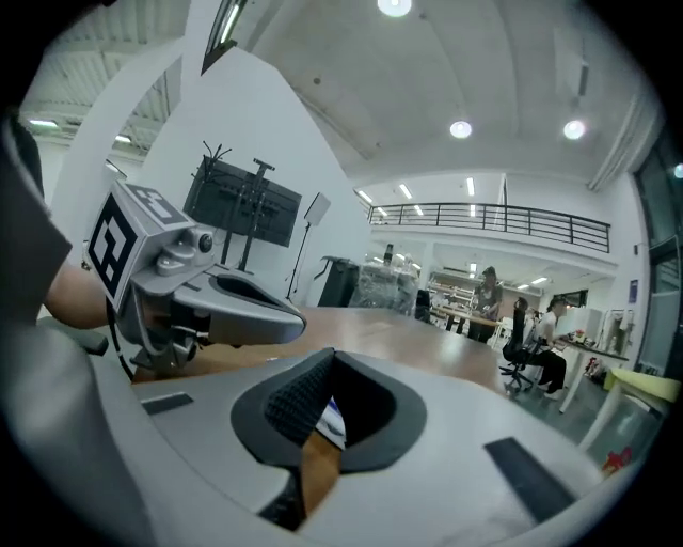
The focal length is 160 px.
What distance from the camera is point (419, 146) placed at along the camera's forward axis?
4472 mm

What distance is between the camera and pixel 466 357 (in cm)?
39.7

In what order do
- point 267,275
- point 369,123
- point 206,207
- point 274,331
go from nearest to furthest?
1. point 274,331
2. point 206,207
3. point 267,275
4. point 369,123

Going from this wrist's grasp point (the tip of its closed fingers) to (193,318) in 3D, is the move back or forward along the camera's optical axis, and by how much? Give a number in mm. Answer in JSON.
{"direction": "back", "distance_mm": 20}

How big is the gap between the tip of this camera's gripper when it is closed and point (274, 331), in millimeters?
42

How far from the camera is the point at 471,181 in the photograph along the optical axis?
4505 mm

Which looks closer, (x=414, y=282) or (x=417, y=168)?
(x=414, y=282)

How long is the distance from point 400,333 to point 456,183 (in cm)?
724.2

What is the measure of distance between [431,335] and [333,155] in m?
3.046

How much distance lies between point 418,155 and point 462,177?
1.860 meters

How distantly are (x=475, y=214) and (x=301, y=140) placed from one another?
16.726ft

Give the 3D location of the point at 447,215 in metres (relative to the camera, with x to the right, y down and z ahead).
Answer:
(3.527, -1.755, 4.380)

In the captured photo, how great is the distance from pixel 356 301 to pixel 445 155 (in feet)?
19.317

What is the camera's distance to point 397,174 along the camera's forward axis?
528.9 cm

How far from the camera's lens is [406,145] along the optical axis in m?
4.774

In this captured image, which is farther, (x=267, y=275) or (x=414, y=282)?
(x=267, y=275)

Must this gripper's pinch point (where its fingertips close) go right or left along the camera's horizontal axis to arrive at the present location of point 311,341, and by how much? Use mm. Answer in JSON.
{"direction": "left", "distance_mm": 48}

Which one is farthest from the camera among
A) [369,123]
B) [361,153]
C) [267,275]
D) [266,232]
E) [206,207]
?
[361,153]

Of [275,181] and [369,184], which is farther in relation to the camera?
[369,184]

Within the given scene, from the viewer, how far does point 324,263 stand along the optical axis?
269.9 centimetres

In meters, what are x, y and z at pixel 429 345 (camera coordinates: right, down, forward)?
(0.310, 0.251, 0.466)

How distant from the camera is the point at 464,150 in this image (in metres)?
3.582

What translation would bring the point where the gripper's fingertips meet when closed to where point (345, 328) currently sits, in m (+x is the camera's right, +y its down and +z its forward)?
(0.033, 0.120, 0.359)

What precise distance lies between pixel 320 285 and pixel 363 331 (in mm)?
2276

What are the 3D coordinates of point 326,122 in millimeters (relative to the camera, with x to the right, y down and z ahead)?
(-374, -5286, 4542)

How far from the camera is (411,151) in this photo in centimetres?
472.7

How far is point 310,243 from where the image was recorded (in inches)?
96.21
